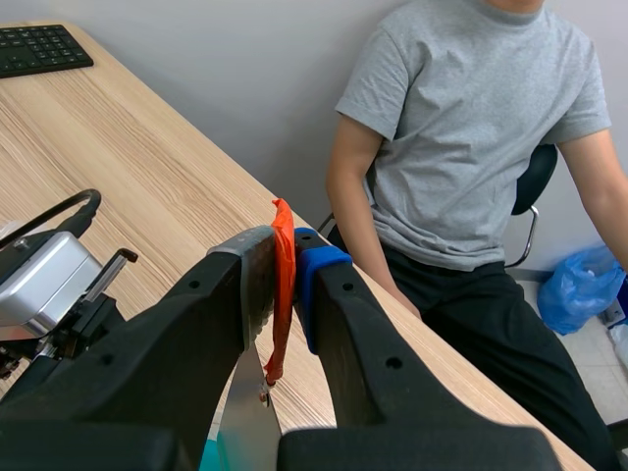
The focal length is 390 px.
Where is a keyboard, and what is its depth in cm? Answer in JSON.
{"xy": [31, 49], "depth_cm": 63.3}
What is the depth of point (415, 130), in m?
0.733
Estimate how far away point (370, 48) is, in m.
0.705
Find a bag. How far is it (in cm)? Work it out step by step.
Position in the image: (583, 287)
Endpoints: (560, 264), (598, 314)
Size in pixels = √((598 − 560)² + (314 − 264)²) = 63 px
True size ≈ 25.1 cm
Distance from the camera = focal length × true size / size in pixels = 390 × 25.1 / 63 = 155.4 cm
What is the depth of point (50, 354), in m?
0.221
